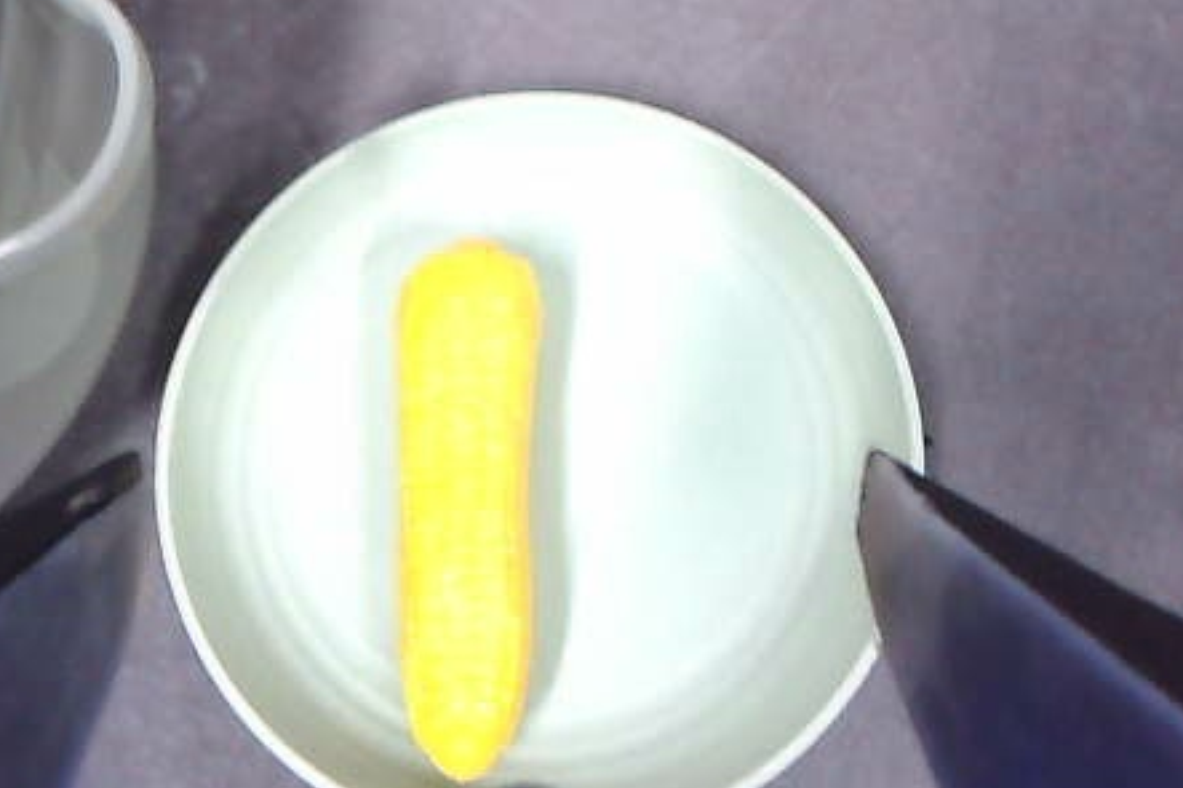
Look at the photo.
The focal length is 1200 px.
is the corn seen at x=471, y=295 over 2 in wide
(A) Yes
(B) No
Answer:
B
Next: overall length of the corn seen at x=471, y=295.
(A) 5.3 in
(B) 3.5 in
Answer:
A
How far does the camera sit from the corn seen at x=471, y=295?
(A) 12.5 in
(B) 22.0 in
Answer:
A
